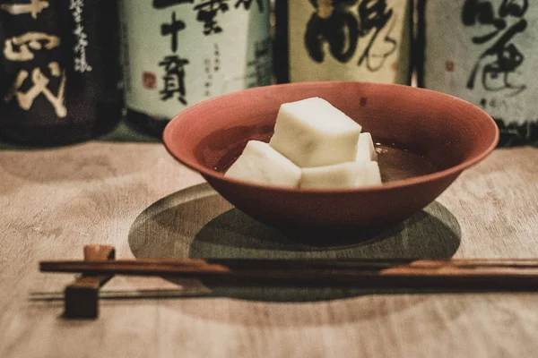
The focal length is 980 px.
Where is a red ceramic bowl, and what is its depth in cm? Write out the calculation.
Pixel: (362, 103)
Edges: (169, 149), (494, 146)
Apparent span = √((494 - 169)² + (149 - 146)²) = 325 px
Actual span ≈ 15.8 cm
Depth = focal length · actual span / apparent span = 980 · 15.8 / 325 = 47.6 cm
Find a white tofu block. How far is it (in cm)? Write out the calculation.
Pixel: (315, 133)
Edges: (275, 125), (356, 142)
Apparent span = √((356 - 275)² + (142 - 125)²) = 83 px
Actual span ≈ 3.8 cm
Depth = focal length · actual span / apparent span = 980 · 3.8 / 83 = 44.9 cm
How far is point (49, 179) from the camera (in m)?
0.563
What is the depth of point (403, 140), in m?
0.502
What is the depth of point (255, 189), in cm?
41.4
